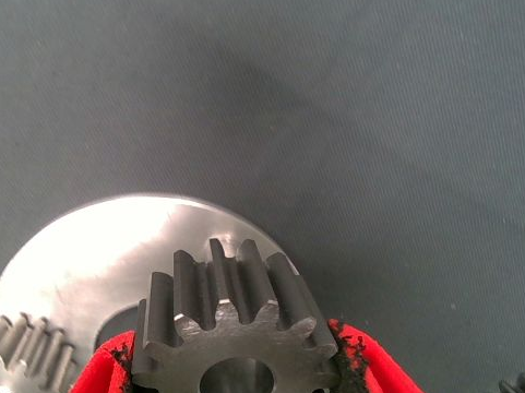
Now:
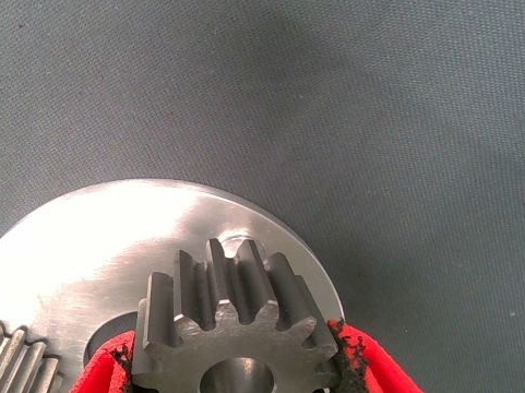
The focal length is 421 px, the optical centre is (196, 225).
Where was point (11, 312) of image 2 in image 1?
[32, 307]
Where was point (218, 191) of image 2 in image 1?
[208, 203]
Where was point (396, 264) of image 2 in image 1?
[355, 264]
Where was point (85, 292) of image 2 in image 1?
[97, 287]
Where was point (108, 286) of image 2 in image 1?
[117, 282]
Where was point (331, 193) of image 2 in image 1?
[298, 205]
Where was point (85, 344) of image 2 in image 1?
[96, 334]
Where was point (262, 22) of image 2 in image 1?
[241, 72]
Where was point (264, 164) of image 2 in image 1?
[244, 181]
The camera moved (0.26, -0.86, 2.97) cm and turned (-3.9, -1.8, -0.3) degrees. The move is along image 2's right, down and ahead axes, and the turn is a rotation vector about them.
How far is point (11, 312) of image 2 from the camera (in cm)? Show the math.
Same point in image 1: (32, 307)
Lens distortion: small
Corrected for the turn = (32, 307) rotated by (3.9, 1.8, 0.3) degrees = (48, 276)
Shift in x = 48 - 11 = 37 px
Pixels from centre = 48 - 196 = -148 px
Depth = (focal length * move right - pixels from centre * move ahead) / shift = (421 * 0.26 - (-148) * 2.97) / 37 = (109.46 - (-439.56)) / 37 = 549.02 / 37 = 14.8 cm
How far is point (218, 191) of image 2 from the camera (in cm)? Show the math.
Same point in image 1: (208, 203)
Lens distortion: small
Corrected for the turn = (208, 203) rotated by (3.9, 1.8, 0.3) degrees = (222, 174)
Shift in y = 174 - 191 = -17 px
Pixels from centre = 174 - 225 = -51 px
Depth = (focal length * move down - pixels from centre * move ahead) / shift = (421 * (-0.86) - (-51) * 2.97) / (-17) = (-362.06 - (-151.47)) / (-17) = -210.59 / (-17) = 12.4 cm
